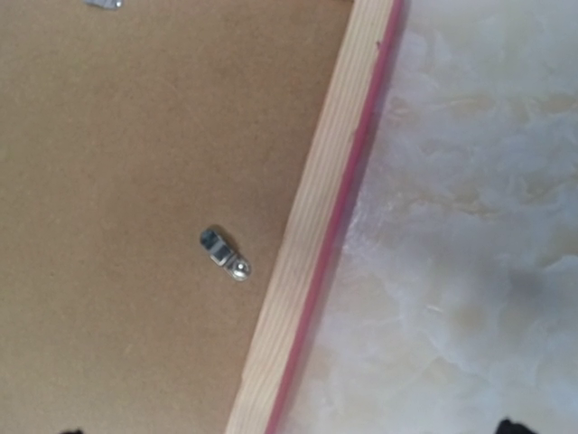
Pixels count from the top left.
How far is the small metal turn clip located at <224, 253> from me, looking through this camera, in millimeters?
174

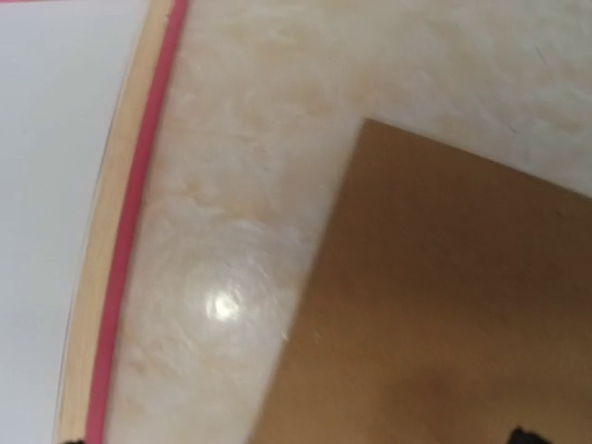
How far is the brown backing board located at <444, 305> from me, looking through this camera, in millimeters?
214

